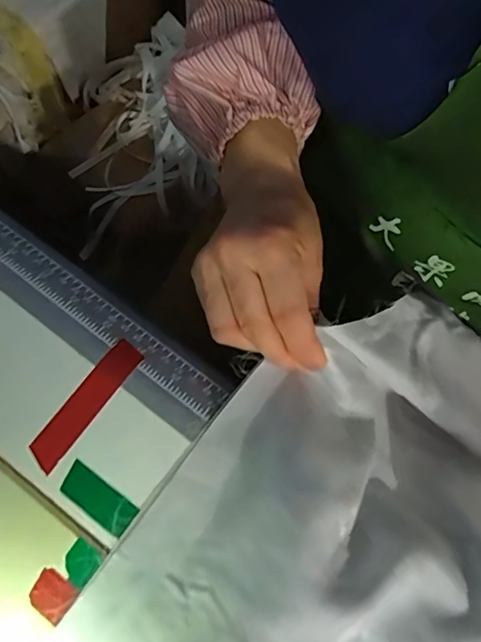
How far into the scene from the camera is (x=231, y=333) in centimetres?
28.1

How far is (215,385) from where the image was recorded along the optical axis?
296mm

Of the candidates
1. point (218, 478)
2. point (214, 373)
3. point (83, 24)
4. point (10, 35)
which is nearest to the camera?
point (218, 478)

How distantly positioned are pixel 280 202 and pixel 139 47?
1.766 ft

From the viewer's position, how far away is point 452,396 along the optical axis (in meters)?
0.362

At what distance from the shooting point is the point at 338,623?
0.237 metres

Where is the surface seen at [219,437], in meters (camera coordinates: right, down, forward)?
(-0.012, 0.061, 0.276)

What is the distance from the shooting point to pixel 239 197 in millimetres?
316

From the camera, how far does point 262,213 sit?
27.3 centimetres

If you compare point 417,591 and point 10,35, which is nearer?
point 417,591

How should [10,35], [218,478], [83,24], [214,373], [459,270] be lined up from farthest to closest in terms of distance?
1. [83,24]
2. [10,35]
3. [459,270]
4. [214,373]
5. [218,478]

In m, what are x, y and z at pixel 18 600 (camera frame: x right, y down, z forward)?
(-0.106, 0.133, 0.250)

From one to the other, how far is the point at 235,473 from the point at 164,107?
1.689 feet

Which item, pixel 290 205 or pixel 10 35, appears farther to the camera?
pixel 10 35

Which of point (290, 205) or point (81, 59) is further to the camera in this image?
point (81, 59)

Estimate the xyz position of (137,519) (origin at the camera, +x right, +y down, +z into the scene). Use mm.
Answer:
(-52, 98, 260)

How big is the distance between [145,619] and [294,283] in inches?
6.98

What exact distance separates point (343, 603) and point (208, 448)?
0.091 m

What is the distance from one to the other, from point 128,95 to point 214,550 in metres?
0.619

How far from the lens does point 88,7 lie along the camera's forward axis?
0.589 meters

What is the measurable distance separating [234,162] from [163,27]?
46.9 cm

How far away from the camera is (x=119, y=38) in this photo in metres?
0.665

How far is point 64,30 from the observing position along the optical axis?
583 mm
